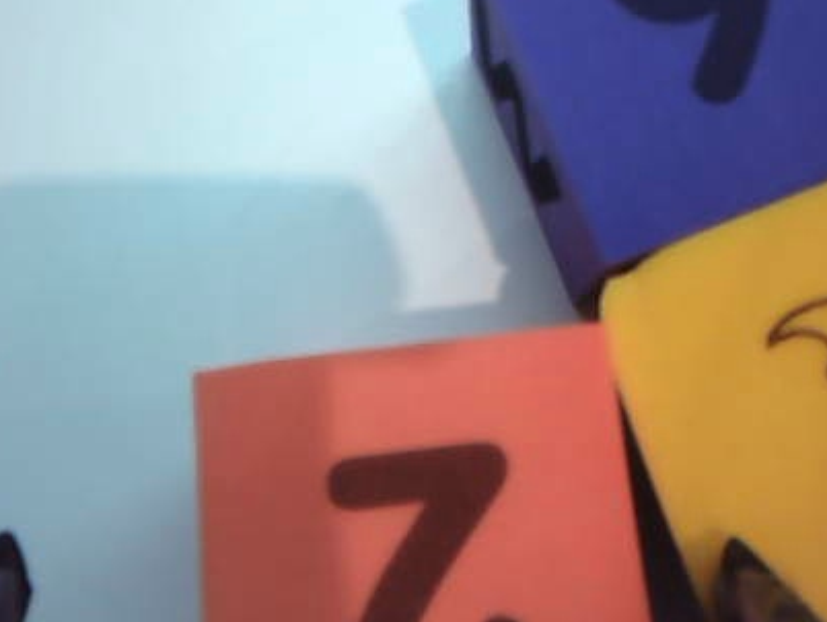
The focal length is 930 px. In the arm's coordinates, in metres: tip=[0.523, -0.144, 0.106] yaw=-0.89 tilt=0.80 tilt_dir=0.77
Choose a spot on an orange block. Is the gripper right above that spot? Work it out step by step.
Orange block: at (420, 526)
Going straight down, the gripper lands at: (382, 563)
Error right in the picture ≈ 0.005 m
Error up in the picture ≈ 0.004 m
Picture right, in the arm's axes = (cos(yaw), sin(yaw)) = (cos(-0.89), sin(-0.89)) = (0.629, -0.777)
Picture up, in the arm's axes = (-sin(yaw), cos(yaw)) = (0.777, 0.629)
Move = error right × picture right + error up × picture up = 0.005 × (0.629, -0.777) + 0.004 × (0.777, 0.629) = (0.006, -0.001) m
Goal = tip + move = (0.523, -0.144) + (0.006, -0.001) = (0.529, -0.145) m
Distance to move = √(0.006² + (-0.001)²) = 0.006 m
Lined up (within 0.02 m)? 0.006 < 0.02, so yes
